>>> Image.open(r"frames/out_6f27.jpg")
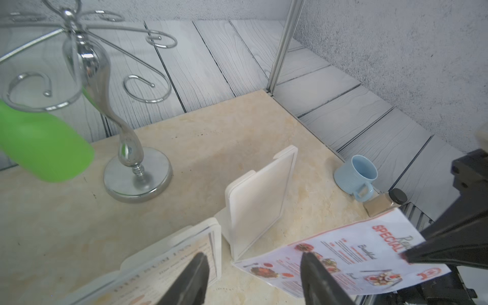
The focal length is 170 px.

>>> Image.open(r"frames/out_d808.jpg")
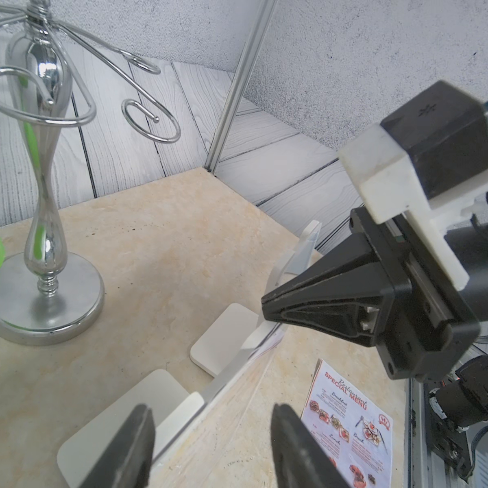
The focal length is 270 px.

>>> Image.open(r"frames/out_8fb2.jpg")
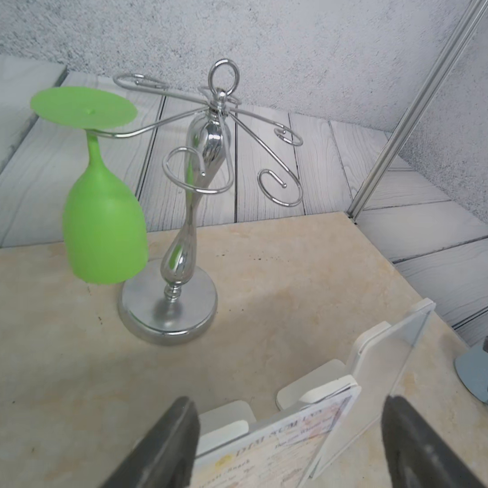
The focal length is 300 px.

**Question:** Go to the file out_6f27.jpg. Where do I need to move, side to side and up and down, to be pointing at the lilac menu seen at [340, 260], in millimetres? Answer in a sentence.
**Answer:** The sideways and vertical offset from the gripper's axis to the lilac menu seen at [340, 260] is 92 mm right and 73 mm down.

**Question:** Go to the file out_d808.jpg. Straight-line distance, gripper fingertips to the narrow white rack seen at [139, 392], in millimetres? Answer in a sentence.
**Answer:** The Euclidean distance from the gripper fingertips to the narrow white rack seen at [139, 392] is 280 mm.

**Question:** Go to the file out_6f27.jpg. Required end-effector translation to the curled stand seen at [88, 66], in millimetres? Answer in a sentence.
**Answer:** Relative to the jaws and in their own frame, the curled stand seen at [88, 66] is 215 mm left, 92 mm up and 194 mm forward.

